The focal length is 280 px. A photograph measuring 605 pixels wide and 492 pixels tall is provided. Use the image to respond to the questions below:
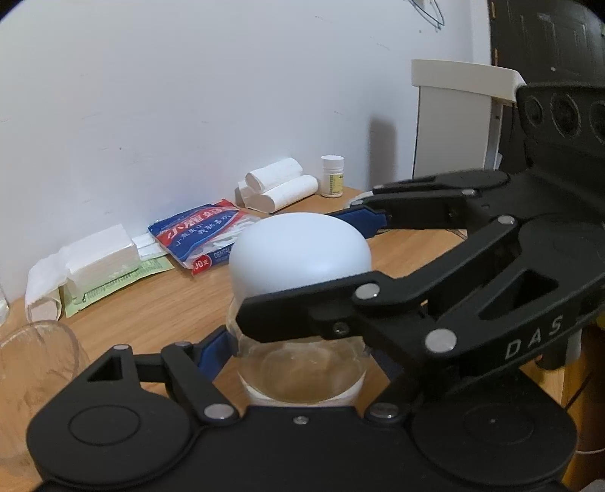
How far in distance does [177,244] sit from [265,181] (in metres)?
0.176

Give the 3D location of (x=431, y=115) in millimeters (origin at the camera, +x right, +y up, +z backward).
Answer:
(274, 311, -517)

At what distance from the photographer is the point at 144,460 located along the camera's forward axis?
35 millimetres

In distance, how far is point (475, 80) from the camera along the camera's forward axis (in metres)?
0.399

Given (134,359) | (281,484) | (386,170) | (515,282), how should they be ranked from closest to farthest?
(281,484) < (515,282) < (134,359) < (386,170)

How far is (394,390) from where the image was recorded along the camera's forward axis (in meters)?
0.068

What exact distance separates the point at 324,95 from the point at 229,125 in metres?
0.234

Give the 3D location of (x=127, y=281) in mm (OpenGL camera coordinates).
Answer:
(-195, -25, -266)

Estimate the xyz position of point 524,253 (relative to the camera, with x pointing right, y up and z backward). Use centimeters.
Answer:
(6.4, 0.2, -6.5)

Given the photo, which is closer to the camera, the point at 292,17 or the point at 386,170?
the point at 292,17

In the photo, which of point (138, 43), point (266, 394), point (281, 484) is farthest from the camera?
point (138, 43)

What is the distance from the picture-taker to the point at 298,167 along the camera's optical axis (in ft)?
1.634

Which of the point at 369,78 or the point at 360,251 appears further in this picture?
the point at 369,78

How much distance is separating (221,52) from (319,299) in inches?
16.75

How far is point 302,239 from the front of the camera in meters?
0.107

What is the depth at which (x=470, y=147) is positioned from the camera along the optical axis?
0.477 metres

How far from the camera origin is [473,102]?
0.429m

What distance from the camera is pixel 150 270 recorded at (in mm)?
285

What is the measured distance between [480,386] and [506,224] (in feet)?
0.184

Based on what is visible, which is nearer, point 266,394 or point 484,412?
point 484,412

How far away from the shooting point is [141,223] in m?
0.353

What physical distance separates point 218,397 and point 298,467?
33 millimetres

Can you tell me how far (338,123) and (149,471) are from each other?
640 mm
